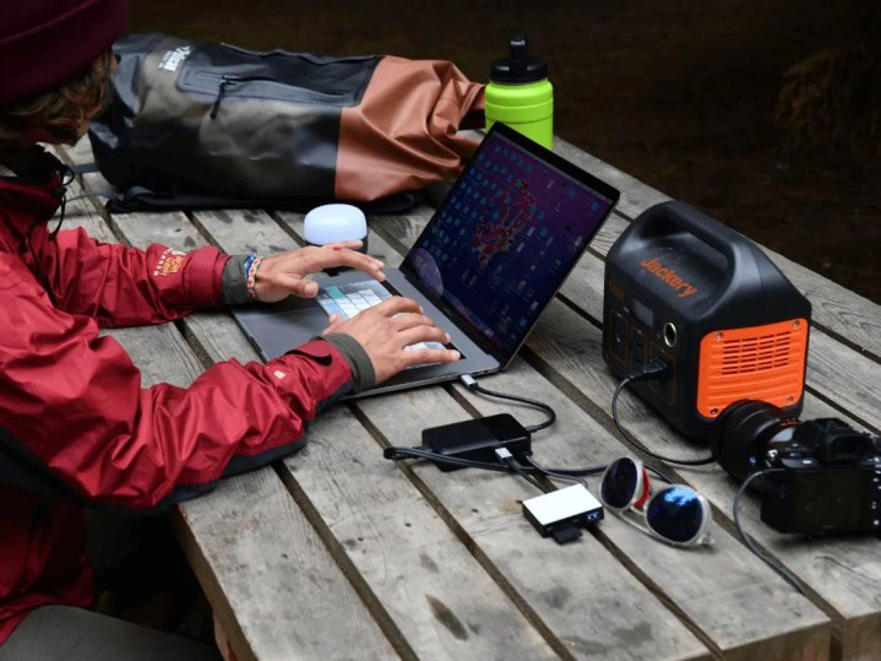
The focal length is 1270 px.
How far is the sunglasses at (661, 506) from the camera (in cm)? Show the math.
Edge pixels: (601, 476), (710, 532)
True size ≈ 14.5 cm
Size in pixels = √((710 − 601)² + (532 − 476)²) = 123 px
Distance = focal length × true size ÷ size in pixels = 1270 × 14.5 ÷ 123 = 149.7 cm
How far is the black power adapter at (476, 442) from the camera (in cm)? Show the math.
Edge pixels: (421, 441), (530, 438)
True size ≈ 14.7 cm
Size in pixels = √((530 − 421)² + (441 − 438)²) = 109 px
Distance = focal length × true size ÷ size in pixels = 1270 × 14.7 ÷ 109 = 171.3 cm
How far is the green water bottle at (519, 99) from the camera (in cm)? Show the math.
Edge pixels: (521, 34), (521, 134)
True size ≈ 19.9 cm
Size in pixels = 134 − 34 = 100 px
Distance = focal length × true size ÷ size in pixels = 1270 × 19.9 ÷ 100 = 252.7 cm
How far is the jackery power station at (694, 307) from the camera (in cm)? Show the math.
Edge pixels: (694, 208), (695, 442)
True size ≈ 31.3 cm
Size in pixels = √((695 − 694)² + (442 − 208)²) = 234 px
Distance = focal length × true size ÷ size in pixels = 1270 × 31.3 ÷ 234 = 169.9 cm
